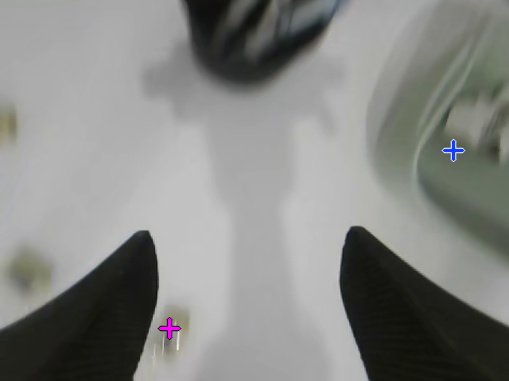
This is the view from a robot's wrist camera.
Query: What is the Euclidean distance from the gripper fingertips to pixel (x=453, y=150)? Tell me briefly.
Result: The gap from the gripper tips to pixel (x=453, y=150) is around 25.4 cm.
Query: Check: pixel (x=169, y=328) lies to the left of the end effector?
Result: yep
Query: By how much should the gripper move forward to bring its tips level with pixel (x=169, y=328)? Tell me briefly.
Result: To be level with pixel (x=169, y=328), the gripper must still advance 12.4 cm.
